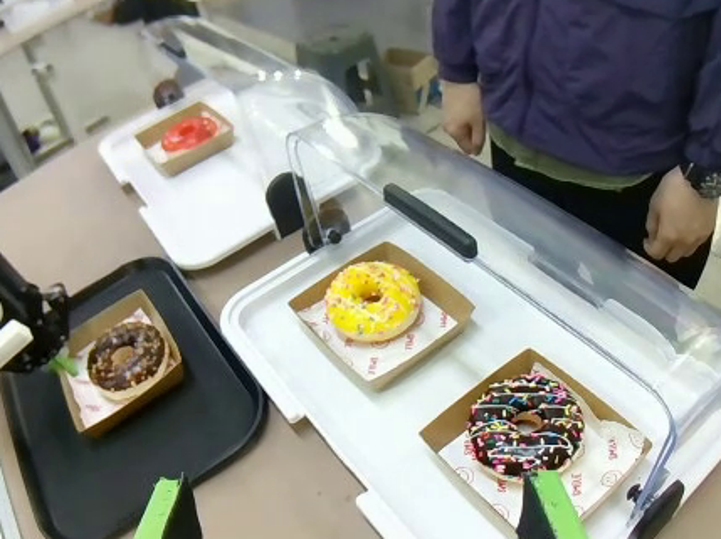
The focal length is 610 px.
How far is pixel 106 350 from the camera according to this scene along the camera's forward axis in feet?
2.050

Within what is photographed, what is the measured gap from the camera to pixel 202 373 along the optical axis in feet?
1.926

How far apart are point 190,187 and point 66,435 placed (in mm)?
389

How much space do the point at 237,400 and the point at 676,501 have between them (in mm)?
386

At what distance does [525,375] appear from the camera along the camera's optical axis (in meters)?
0.482

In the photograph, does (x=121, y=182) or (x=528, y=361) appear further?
(x=121, y=182)

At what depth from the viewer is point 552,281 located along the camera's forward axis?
37.6cm

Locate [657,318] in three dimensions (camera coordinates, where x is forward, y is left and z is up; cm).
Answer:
(33.6, -17.7, -2.8)

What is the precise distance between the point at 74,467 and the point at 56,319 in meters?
0.146

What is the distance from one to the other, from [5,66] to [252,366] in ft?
8.723

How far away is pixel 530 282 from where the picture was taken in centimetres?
37.9

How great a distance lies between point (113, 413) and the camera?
550 mm

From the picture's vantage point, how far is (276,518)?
0.470m

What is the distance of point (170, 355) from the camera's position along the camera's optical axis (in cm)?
60.2

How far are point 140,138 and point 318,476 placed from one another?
67.8cm

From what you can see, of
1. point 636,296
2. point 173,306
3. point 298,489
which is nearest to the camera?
point 636,296

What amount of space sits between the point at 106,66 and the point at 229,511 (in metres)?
2.796

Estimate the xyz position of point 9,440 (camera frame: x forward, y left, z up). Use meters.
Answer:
(0.569, 0.381, -0.179)

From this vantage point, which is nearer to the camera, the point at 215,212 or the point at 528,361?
the point at 528,361

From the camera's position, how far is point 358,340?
0.553 meters

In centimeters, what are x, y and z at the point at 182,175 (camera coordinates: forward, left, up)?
(85.5, 25.7, 13.7)

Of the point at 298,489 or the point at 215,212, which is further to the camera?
the point at 215,212

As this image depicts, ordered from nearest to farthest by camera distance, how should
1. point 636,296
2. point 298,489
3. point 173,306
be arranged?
point 636,296 < point 298,489 < point 173,306
